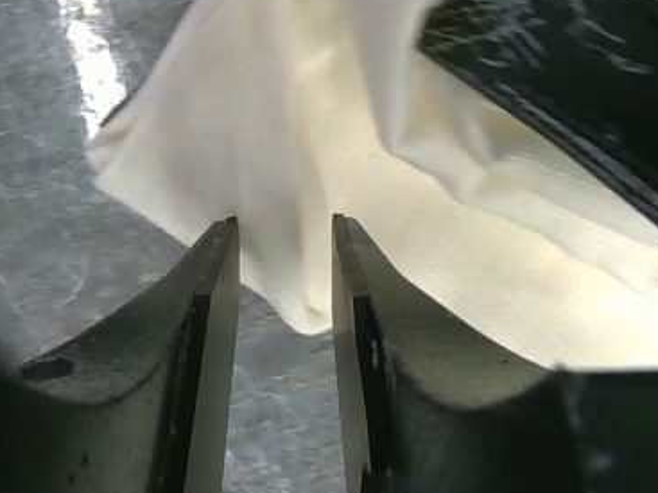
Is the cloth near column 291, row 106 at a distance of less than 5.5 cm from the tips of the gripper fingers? yes
